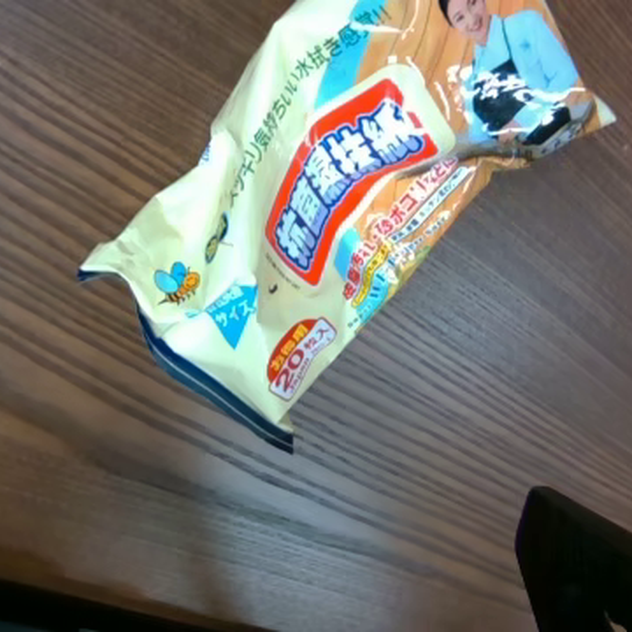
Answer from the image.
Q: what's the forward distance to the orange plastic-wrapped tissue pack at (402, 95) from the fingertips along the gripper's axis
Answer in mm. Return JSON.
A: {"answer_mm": 151}
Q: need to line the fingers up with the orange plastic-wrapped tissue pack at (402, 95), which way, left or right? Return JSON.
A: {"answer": "right"}
